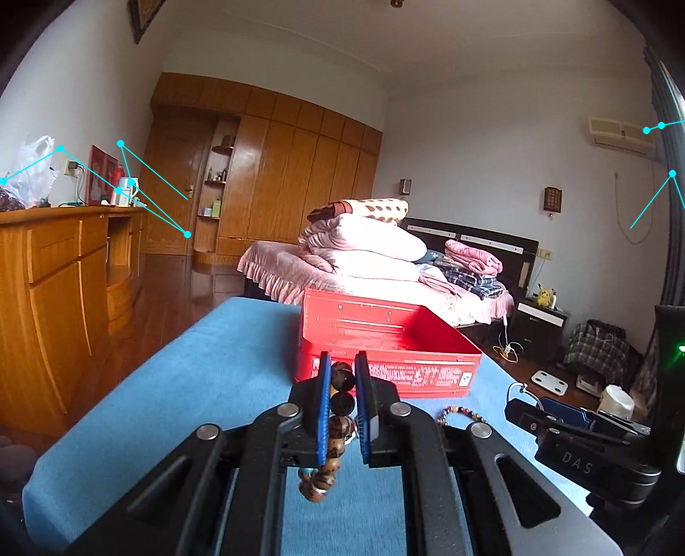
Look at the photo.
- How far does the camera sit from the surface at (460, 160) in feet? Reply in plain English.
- From the viewpoint of this photo, the surface at (460, 160) is 8.9 ft away.
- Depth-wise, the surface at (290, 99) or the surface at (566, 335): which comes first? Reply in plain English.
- Of the surface at (290, 99) and the surface at (566, 335), the lower depth value goes to the surface at (566, 335).
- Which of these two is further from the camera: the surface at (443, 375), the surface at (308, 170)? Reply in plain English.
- Measured from the camera, the farther of the surface at (443, 375) and the surface at (308, 170) is the surface at (308, 170).
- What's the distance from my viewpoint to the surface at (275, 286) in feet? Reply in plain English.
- In this image, the depth of the surface at (275, 286) is roughly 5.4 ft.
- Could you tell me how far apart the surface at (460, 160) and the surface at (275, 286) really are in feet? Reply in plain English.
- Measured point to point, the surface at (460, 160) and the surface at (275, 286) are 8.8 ft apart.
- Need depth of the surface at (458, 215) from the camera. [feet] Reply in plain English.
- The scene depth at the surface at (458, 215) is 9.1 ft.
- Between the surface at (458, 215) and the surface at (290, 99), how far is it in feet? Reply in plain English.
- The surface at (290, 99) and the surface at (458, 215) sit about 9.1 ft from each other.
